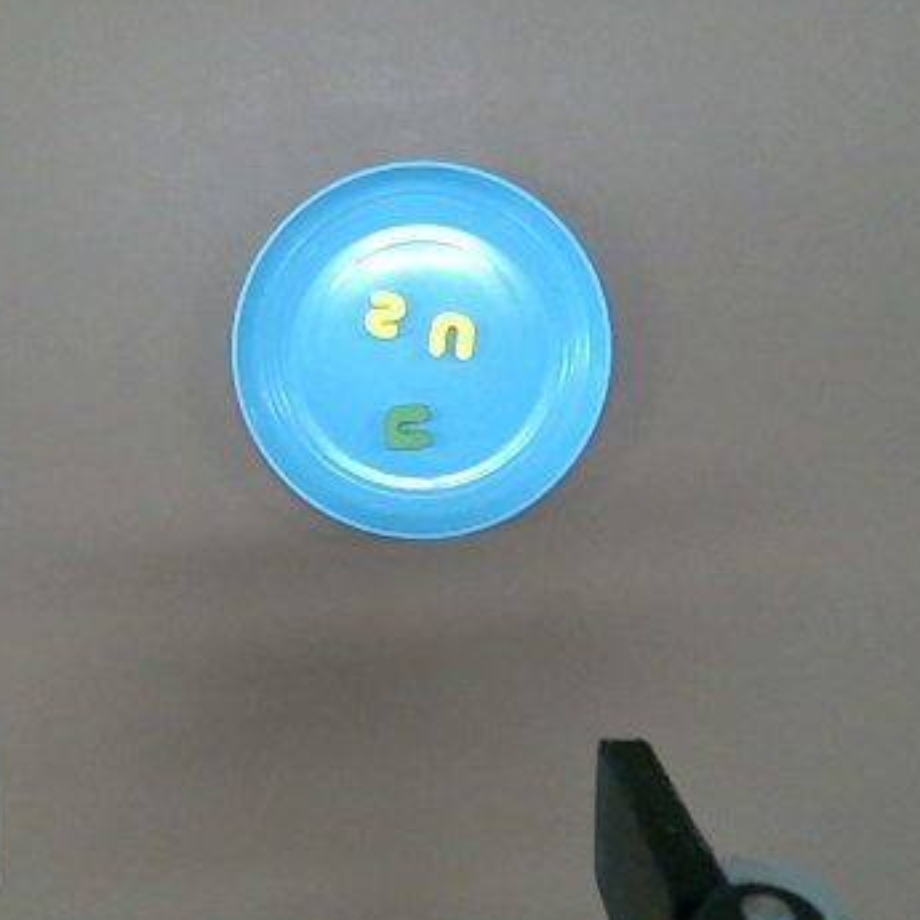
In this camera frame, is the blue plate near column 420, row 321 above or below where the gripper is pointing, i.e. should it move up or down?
up
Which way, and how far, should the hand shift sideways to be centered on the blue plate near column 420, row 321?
right by 4.1cm
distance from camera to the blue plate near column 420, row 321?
55.5cm
